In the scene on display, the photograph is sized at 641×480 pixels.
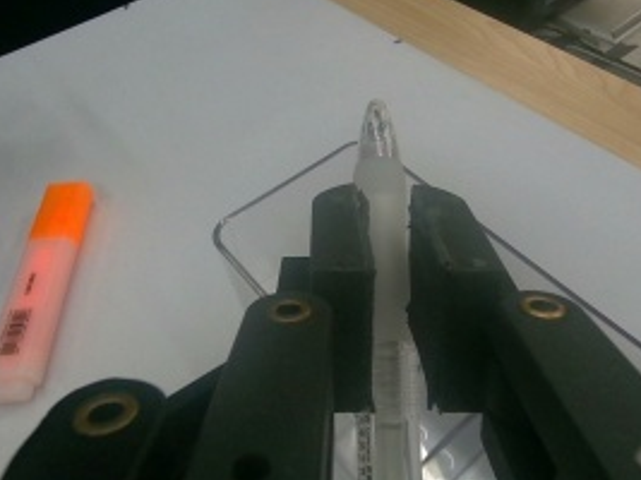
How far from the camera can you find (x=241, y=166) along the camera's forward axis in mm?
317

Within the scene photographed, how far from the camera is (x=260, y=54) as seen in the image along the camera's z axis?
38.9 centimetres

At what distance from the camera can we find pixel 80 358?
247 millimetres

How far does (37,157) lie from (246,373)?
0.329 meters

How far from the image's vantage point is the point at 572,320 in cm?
6.9

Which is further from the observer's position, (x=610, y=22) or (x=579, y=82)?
(x=610, y=22)

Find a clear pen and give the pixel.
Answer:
(385, 260)

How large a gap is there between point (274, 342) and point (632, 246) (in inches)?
9.92

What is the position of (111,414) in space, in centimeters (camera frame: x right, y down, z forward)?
(-2.4, 2.0, 6.2)

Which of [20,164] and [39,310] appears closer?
[39,310]

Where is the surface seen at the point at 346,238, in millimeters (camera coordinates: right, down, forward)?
(5, 0, 88)

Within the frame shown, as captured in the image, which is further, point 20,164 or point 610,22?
point 610,22

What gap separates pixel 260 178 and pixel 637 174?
8.54 inches

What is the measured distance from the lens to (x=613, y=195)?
279mm

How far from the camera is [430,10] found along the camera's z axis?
1.469ft

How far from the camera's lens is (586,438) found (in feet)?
0.165

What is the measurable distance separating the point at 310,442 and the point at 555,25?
181.2 centimetres

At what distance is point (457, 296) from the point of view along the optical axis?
77 millimetres
